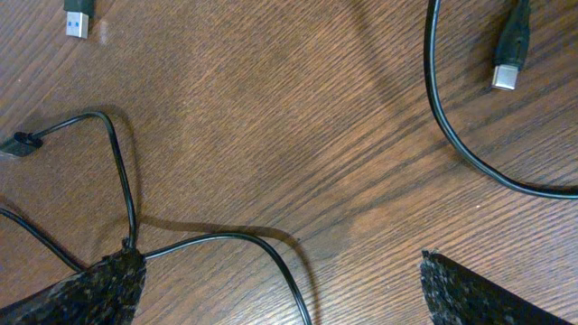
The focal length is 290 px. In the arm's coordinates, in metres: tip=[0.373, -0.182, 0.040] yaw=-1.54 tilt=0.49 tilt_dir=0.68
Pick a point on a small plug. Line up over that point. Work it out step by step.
Small plug: pixel (508, 57)
Going straight down, the gripper lands at: (316, 228)
Offset right in the image ≈ 0.071 m
Offset up in the image ≈ 0.072 m
Image right, in the arm's axes = (cos(yaw), sin(yaw)) = (cos(-1.54), sin(-1.54)) = (0.031, -1.000)
Image up, in the arm's axes = (-sin(yaw), cos(yaw)) = (1.000, 0.031)
Move = offset right × image right + offset up × image up = 0.071 × (0.031, -1.000) + 0.072 × (1.000, 0.031) = (0.074, -0.069) m
Target = tip + move = (0.373, -0.182) + (0.074, -0.069) = (0.447, -0.251) m
Length of the move = √(0.074² + (-0.069)²) = 0.101 m
Lined up before moving (within 0.02 m)? 0.101 ≥ 0.02, so no
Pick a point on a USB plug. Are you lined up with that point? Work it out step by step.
USB plug: pixel (77, 27)
Going straight down, the gripper lands at: (316, 228)
Offset right in the image ≈ -0.133 m
Offset up in the image ≈ 0.103 m
Image right, in the arm's axes = (cos(yaw), sin(yaw)) = (cos(-1.54), sin(-1.54)) = (0.031, -1.000)
Image up, in the arm's axes = (-sin(yaw), cos(yaw)) = (1.000, 0.031)
Move = offset right × image right + offset up × image up = -0.133 × (0.031, -1.000) + 0.103 × (1.000, 0.031) = (0.099, 0.136) m
Target = tip + move = (0.373, -0.182) + (0.099, 0.136) = (0.472, -0.046) m
Length of the move = √(0.099² + 0.136²) = 0.168 m
Lined up (within 0.02 m)? 0.168 ≥ 0.02, so no
